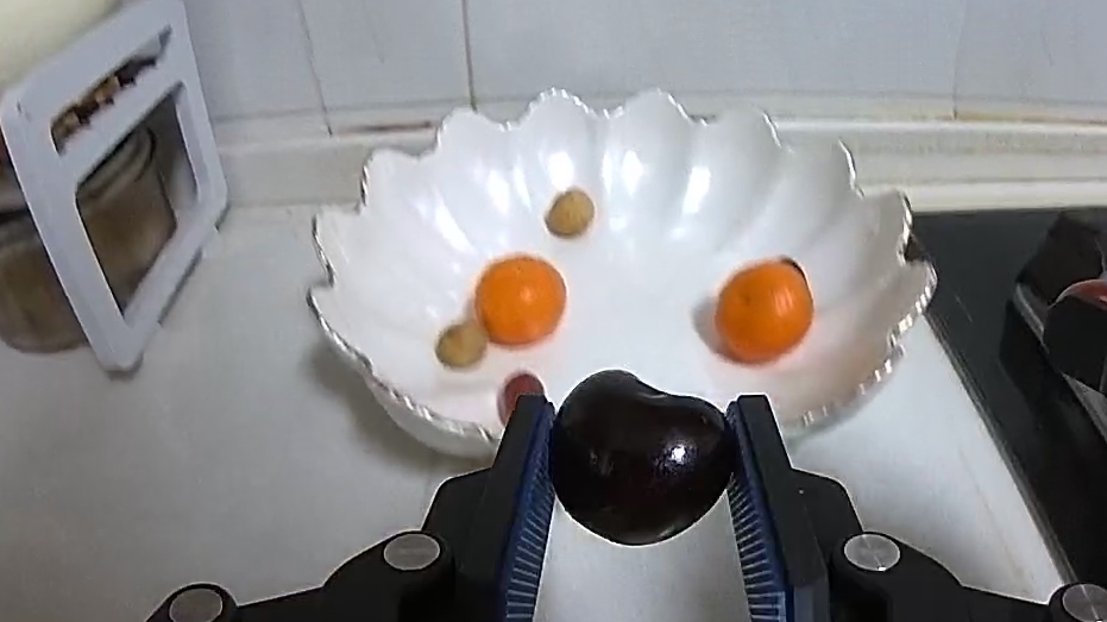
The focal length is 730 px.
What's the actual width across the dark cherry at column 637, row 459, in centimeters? 3 centimeters
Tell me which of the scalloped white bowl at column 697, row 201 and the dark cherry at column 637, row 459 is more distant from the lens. the scalloped white bowl
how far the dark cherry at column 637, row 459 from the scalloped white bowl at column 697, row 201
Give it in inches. 13 inches
